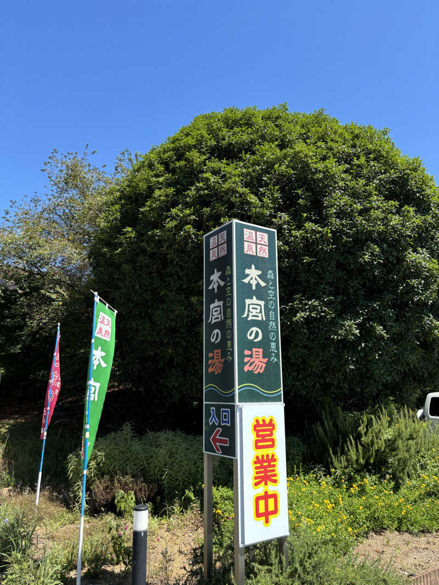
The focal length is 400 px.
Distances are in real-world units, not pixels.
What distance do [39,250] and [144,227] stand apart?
4148 millimetres

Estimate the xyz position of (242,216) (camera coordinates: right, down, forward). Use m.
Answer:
(0.40, -1.30, 6.75)

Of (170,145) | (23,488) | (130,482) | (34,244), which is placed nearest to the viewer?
(130,482)

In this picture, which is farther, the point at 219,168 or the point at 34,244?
the point at 34,244

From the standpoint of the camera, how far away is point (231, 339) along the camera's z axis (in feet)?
11.9

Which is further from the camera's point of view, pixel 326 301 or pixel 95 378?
pixel 326 301

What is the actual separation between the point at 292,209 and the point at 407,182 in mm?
2477

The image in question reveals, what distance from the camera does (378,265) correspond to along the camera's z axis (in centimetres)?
669

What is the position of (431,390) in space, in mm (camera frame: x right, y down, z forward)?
(6360, 2937, 11945)

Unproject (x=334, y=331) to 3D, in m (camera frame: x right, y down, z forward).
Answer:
(1.82, 0.62, 6.29)

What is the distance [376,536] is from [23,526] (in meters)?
3.96

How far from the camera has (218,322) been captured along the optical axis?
3.86 metres

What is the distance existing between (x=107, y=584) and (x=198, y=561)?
3.05 ft

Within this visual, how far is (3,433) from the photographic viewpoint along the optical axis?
10.0 m

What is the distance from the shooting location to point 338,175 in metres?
6.88

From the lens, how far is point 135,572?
3.16 metres

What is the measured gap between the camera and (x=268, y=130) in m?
7.73

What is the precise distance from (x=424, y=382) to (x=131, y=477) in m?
6.13

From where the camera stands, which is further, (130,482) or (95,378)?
(130,482)

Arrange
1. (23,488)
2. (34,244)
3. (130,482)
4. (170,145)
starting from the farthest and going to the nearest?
(34,244) → (170,145) → (23,488) → (130,482)

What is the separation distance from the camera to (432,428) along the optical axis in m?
8.48

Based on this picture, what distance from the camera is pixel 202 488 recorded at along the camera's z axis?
18.7 feet

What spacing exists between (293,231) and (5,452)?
25.1 ft
